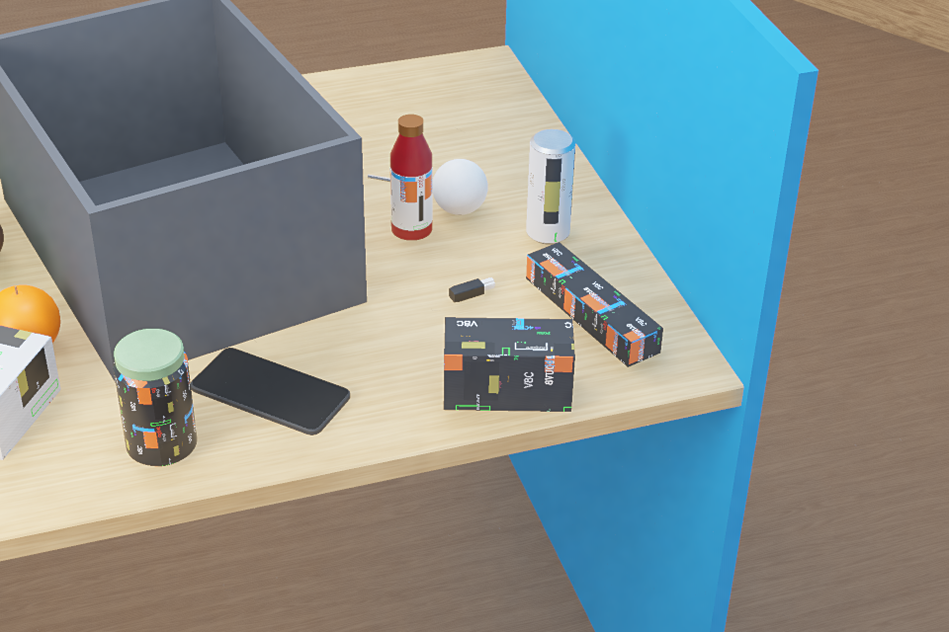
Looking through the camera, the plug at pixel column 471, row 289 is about 1.85m away.
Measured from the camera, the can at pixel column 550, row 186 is 1.89m away.
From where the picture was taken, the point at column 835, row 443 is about 2.77m away.
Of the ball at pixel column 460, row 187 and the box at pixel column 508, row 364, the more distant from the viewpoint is the ball.
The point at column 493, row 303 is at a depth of 1.85m.
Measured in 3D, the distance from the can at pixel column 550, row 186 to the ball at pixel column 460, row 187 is 0.12m.
